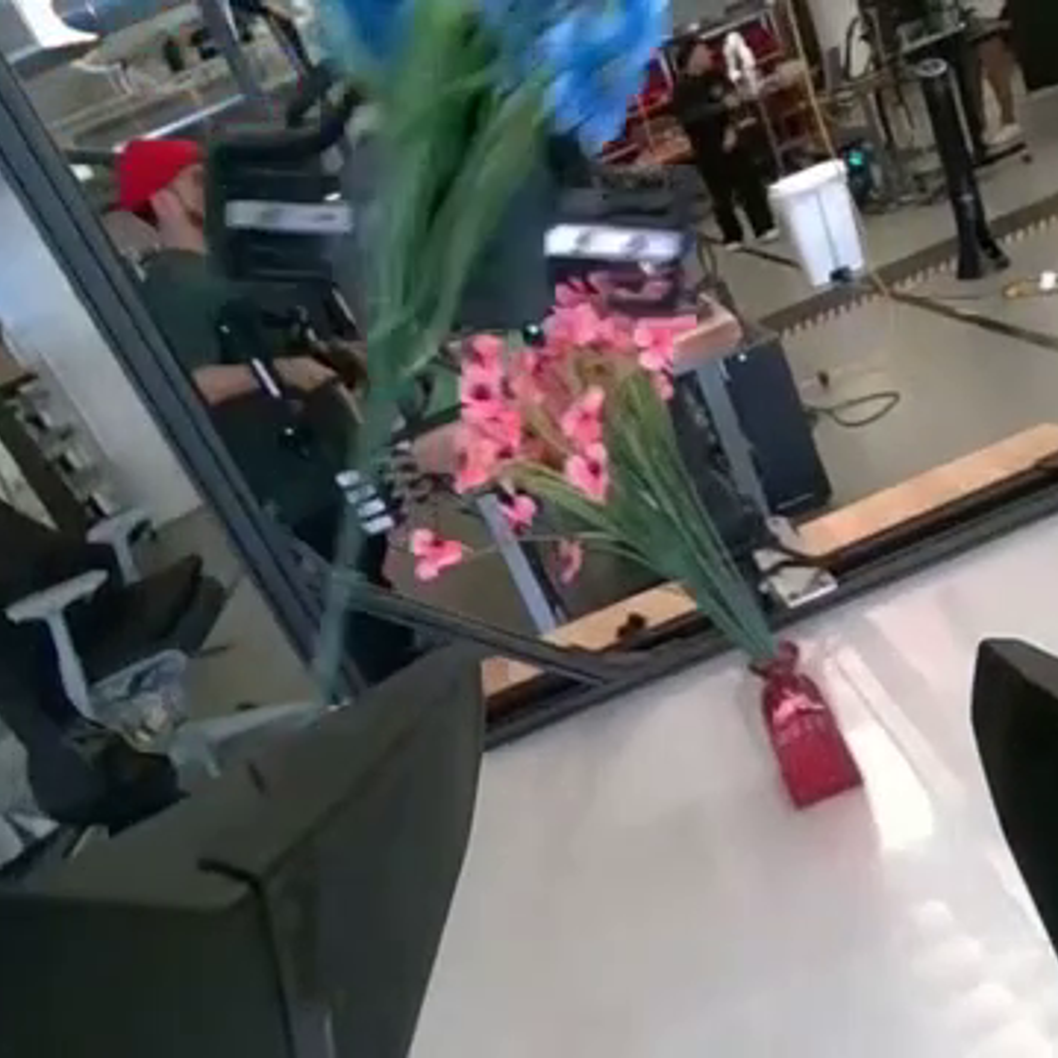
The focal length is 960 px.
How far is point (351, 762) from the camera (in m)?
0.073
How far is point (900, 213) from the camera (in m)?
5.343
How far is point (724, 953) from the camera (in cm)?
58.5
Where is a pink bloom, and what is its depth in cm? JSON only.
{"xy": [586, 468], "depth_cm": 57.1}
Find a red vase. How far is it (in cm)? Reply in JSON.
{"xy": [803, 724], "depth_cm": 66.1}
